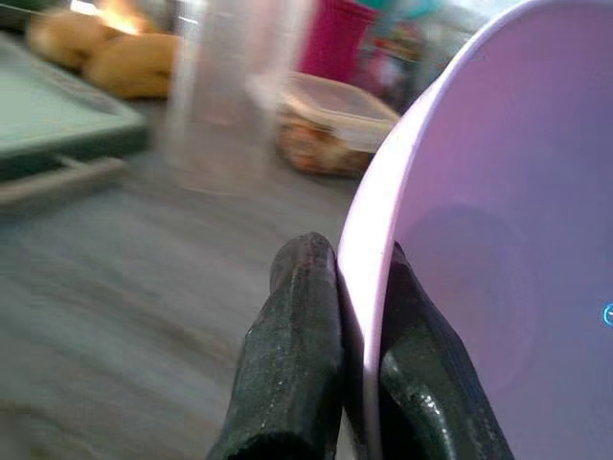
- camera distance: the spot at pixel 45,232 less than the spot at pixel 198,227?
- yep
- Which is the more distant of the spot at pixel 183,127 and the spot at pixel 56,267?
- Farther: the spot at pixel 183,127
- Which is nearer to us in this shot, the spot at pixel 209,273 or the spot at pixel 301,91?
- The spot at pixel 209,273 is nearer.
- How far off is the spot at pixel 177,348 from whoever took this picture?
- 6.9 inches.
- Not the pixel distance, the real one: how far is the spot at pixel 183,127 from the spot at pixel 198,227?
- 2.9 inches
